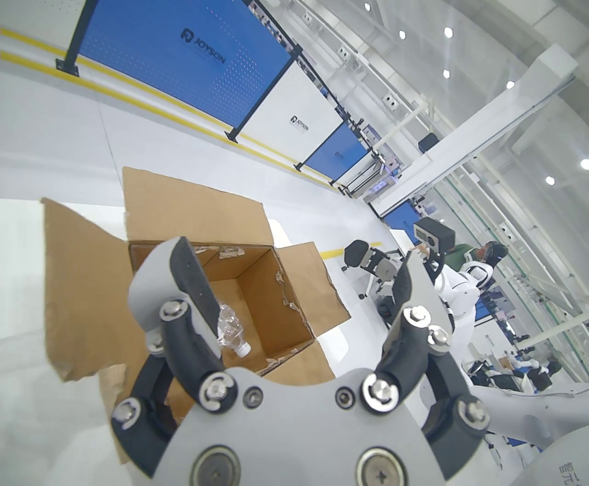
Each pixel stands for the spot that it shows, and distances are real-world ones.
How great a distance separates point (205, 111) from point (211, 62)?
47.1cm

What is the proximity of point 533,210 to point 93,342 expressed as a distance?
28.587 feet

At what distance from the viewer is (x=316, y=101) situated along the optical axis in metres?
2.669

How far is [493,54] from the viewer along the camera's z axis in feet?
15.407

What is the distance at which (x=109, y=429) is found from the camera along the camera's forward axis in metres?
0.279

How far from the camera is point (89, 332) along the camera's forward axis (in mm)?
184

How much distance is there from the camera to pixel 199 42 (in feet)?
5.343

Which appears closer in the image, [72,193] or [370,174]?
[72,193]

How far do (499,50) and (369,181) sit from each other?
4458 millimetres

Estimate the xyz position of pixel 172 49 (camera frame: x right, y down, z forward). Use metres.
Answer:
(-0.988, -1.505, 1.594)

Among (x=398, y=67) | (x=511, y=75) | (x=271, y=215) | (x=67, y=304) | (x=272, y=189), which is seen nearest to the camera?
(x=67, y=304)

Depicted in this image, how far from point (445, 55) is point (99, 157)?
7.658 meters

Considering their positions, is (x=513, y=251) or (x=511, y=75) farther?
(x=513, y=251)

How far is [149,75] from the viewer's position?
5.507ft

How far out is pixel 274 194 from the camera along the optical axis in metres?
2.585

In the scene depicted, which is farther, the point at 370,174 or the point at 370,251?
the point at 370,174

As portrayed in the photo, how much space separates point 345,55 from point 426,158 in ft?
11.056

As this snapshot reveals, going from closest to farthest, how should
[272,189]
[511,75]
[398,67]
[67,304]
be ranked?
[67,304], [272,189], [511,75], [398,67]

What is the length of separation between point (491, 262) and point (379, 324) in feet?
4.497

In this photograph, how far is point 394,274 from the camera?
0.385 meters

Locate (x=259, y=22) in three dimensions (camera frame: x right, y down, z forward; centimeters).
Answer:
(-33.3, -179.8, 168.1)

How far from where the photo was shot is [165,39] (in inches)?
59.86

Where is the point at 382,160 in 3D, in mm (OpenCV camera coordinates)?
(1922, -1913, 5045)
